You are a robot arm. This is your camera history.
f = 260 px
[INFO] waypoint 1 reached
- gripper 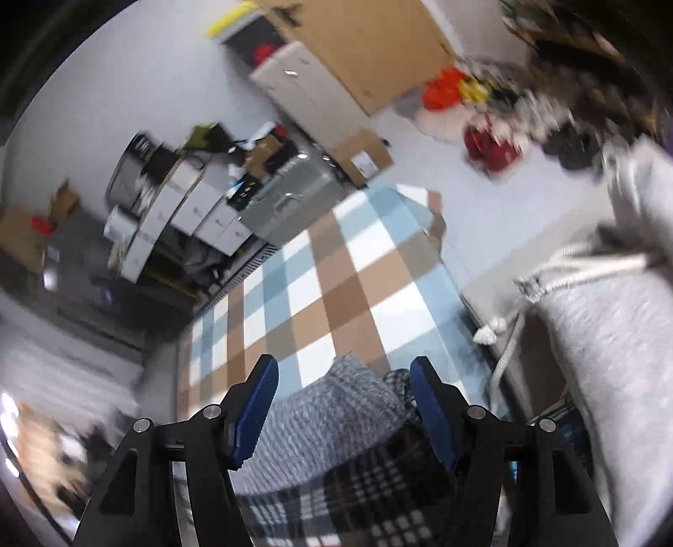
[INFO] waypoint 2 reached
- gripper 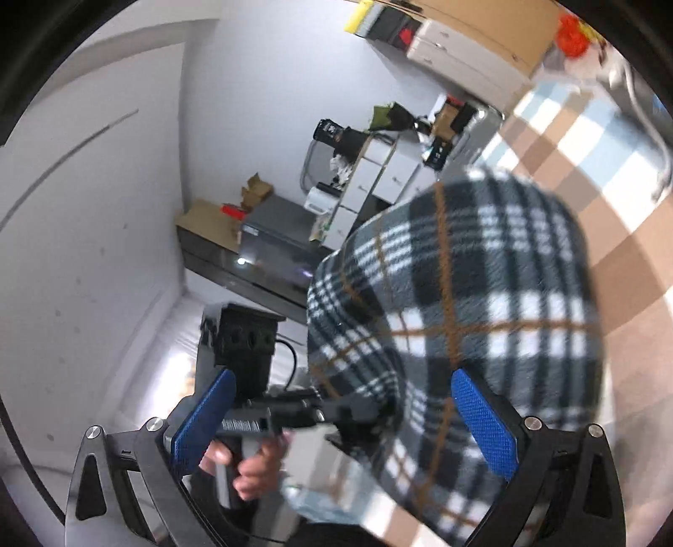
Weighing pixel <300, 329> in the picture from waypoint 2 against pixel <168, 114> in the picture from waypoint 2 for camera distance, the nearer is pixel <168, 114> in the picture from waypoint 2.
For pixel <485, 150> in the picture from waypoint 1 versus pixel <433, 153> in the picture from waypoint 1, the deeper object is pixel <433, 153> in the picture from waypoint 1.
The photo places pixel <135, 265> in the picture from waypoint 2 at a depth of 209.9 centimeters.
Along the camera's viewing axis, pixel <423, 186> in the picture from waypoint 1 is 93.3 centimeters out.
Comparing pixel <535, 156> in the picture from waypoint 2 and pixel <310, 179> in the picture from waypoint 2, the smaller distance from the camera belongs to pixel <535, 156> in the picture from waypoint 2.
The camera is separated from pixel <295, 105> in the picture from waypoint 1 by 92.6 centimeters.
